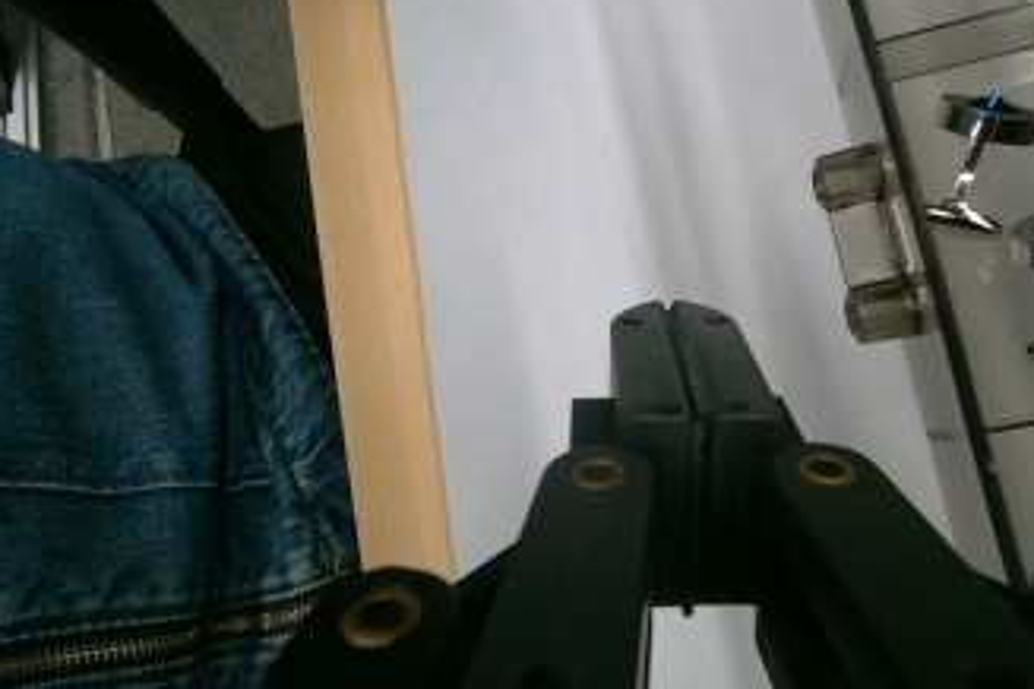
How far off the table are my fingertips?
9.4cm
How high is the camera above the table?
20.5cm
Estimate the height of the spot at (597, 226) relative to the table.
0.0cm
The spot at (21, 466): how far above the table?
1.7cm
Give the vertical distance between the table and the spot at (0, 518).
2.3cm
